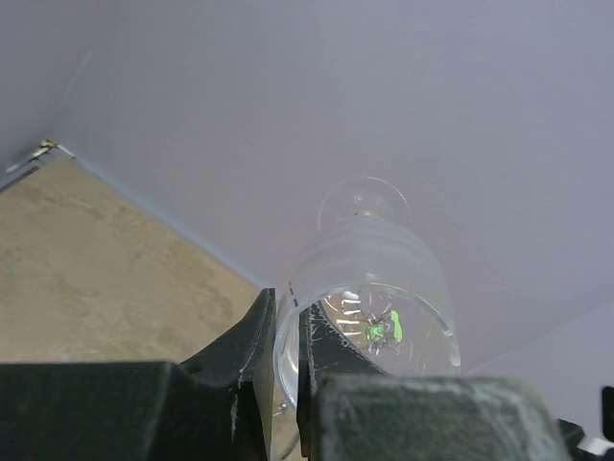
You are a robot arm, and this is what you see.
How much distance separates the camera from pixel x=276, y=230 (cm)? -> 83.6 cm.
How far back from the lens is pixel x=423, y=127 (cm)? -> 69.5 cm.
which one closer to camera, pixel x=522, y=267 or pixel x=554, y=80? -> Pixel x=554, y=80.
How far does the camera sit from pixel x=467, y=128 (cm)? -> 69.2 cm.
How far into the scene is pixel x=184, y=335, counting from the camera (cm)? -> 66.7 cm.
Range to pixel x=389, y=153 (cm)? -> 72.6 cm.
